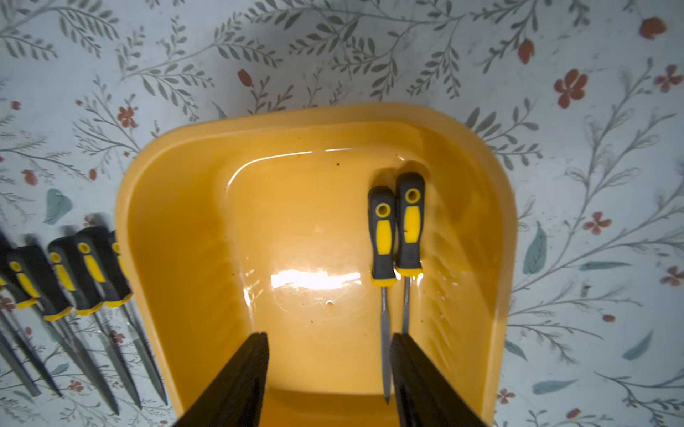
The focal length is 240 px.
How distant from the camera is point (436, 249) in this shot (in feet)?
0.507

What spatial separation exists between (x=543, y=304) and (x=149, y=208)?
24.6 cm

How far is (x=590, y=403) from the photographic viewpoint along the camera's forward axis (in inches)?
7.26

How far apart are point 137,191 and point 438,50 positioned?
16.2cm

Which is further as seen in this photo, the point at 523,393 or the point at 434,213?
the point at 523,393

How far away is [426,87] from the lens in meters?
0.137

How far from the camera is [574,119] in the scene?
13.4cm

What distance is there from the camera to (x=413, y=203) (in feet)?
0.456

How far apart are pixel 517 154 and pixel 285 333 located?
0.199 meters

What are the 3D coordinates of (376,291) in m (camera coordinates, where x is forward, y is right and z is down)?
(0.173, 0.033, 0.056)

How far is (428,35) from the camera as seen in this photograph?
0.428ft

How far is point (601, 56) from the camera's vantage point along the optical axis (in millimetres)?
125

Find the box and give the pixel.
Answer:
(333, 115)

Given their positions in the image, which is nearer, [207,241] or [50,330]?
[207,241]

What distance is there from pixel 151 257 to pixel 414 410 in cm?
12.6

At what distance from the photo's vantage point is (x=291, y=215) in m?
0.163

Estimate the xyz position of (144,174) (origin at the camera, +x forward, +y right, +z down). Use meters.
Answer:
(0.096, -0.075, -0.013)

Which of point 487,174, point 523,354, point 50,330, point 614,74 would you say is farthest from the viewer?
point 50,330
